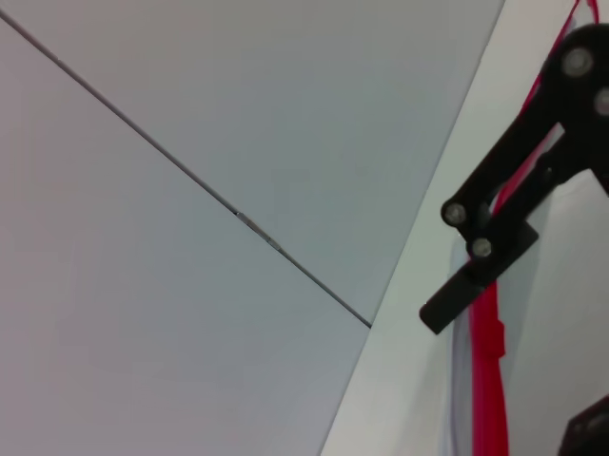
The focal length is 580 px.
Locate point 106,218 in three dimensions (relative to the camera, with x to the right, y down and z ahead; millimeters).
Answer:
(-111, -7, 336)

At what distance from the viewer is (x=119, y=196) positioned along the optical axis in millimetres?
340

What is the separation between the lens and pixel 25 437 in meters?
0.31

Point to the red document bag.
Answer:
(466, 418)

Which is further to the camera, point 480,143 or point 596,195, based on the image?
point 480,143

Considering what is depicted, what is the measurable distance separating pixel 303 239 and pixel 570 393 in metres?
0.20

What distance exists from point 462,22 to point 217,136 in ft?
1.06

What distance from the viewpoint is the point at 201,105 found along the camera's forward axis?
0.38 meters

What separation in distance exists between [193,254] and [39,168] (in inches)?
4.15

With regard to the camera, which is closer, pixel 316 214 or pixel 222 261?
pixel 222 261

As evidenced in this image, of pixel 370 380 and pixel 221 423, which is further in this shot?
pixel 370 380

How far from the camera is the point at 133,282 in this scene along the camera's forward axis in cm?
34.8

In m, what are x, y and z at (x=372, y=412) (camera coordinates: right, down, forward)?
(0.056, 0.138, 0.441)

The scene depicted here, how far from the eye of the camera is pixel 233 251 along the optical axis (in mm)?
395

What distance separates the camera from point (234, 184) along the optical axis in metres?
0.39

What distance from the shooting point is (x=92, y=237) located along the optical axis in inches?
13.03

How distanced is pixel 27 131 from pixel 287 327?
220 mm

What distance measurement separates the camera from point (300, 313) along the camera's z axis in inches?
17.19
